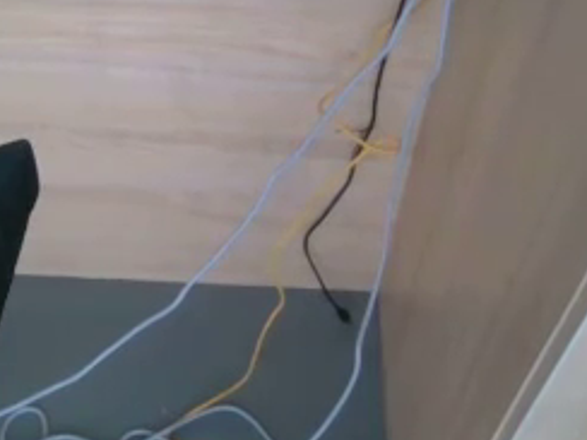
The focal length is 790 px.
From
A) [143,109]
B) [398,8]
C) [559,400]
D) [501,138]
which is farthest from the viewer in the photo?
[143,109]

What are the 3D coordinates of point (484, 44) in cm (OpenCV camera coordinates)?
(19.0, -17.5, 79.6)

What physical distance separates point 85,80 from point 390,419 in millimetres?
639

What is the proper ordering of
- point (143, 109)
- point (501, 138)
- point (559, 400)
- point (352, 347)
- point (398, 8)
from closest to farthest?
point (559, 400)
point (501, 138)
point (398, 8)
point (143, 109)
point (352, 347)

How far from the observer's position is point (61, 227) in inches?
49.30

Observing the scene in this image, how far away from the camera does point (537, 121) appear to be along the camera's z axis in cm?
65.3

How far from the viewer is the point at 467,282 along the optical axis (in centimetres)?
82.5

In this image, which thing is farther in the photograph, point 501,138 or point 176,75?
point 176,75

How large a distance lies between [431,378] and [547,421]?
1.048 feet

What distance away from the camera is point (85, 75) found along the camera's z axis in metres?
1.03

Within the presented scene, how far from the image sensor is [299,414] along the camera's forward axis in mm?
1202

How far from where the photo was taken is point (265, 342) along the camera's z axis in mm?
1268

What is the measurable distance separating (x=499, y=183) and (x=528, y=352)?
0.537 ft

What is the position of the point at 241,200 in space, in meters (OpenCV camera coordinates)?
(-0.078, -0.029, 1.202)

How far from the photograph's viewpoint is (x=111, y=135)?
3.641 feet

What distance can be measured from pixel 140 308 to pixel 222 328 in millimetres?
137

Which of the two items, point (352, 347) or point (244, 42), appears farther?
point (352, 347)

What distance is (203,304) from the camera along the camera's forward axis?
1.31 m

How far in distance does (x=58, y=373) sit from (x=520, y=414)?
0.78m

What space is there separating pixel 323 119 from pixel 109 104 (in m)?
0.29

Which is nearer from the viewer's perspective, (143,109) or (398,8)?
(398,8)

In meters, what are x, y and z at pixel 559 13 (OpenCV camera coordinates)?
(0.204, -0.159, 0.614)

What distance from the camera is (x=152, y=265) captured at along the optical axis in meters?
1.32
